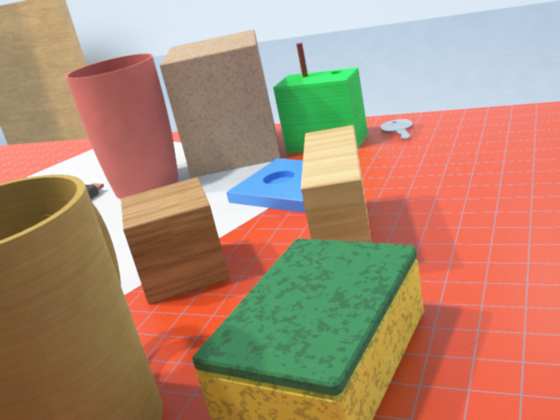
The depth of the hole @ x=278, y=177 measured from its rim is 5 mm.
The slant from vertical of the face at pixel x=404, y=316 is 0 degrees.
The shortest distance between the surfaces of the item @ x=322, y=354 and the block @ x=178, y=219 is 57 mm.
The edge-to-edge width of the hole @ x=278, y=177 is 25 mm.
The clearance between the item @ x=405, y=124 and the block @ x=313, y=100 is 12 mm.
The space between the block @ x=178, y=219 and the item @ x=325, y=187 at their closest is 53 mm.
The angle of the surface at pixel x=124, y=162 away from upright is 5 degrees.
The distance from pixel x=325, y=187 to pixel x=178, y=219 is 84 mm.
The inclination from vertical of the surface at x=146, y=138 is 3 degrees.
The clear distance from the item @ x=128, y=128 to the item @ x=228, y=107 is 4 mm.
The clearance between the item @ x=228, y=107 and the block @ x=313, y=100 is 6 mm.
